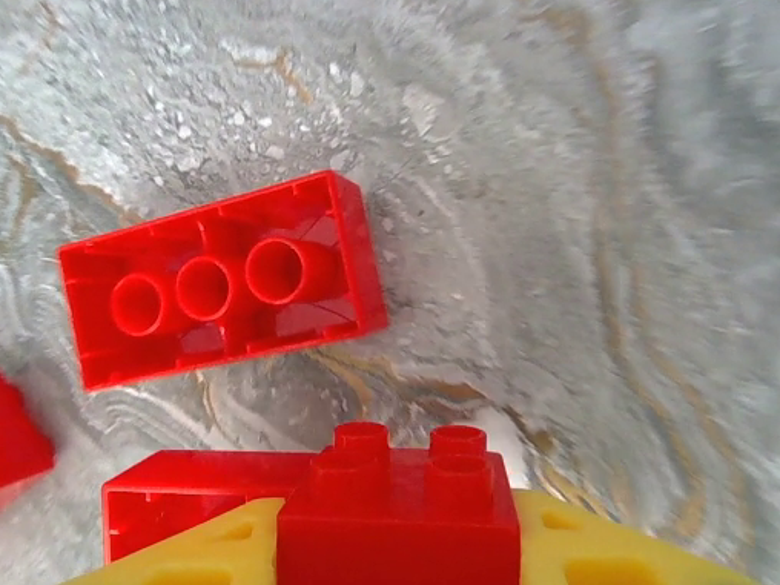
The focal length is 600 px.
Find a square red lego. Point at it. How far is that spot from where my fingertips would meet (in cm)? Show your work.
Where the fingertips would meet: pixel (395, 530), depth ≈ 9.3 cm
Square red lego: pixel (398, 541), depth ≈ 6.8 cm
Forward = object depth - fingertip depth = 6.8 - 9.3 = -2.5 cm
Right of the fingertips ≈ 0.0 cm
Down from the fingertips ≈ -0.8 cm
Distance = sqrt(forward^2 + right^2 + down^2) = sqrt((-2.5)^2 + 0.0^2 + (-0.8)^2) = 2.6 cm
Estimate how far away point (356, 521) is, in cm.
6.9
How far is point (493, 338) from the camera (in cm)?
12.7
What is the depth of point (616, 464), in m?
0.12
